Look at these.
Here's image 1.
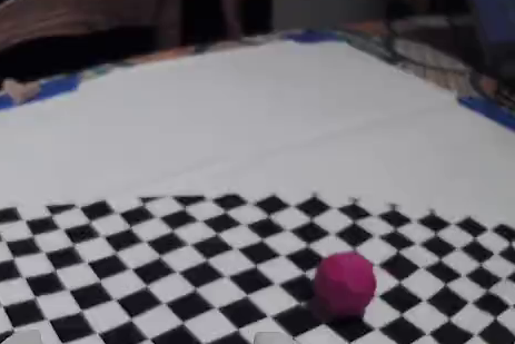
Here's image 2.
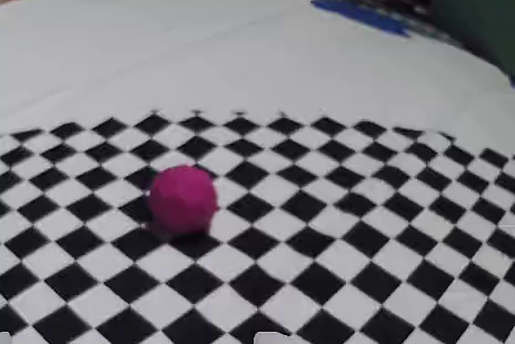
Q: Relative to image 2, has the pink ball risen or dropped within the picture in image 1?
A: dropped
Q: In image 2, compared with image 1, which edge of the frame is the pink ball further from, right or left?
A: right
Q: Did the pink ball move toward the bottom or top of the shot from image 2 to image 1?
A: bottom
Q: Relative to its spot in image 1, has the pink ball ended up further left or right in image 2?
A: left
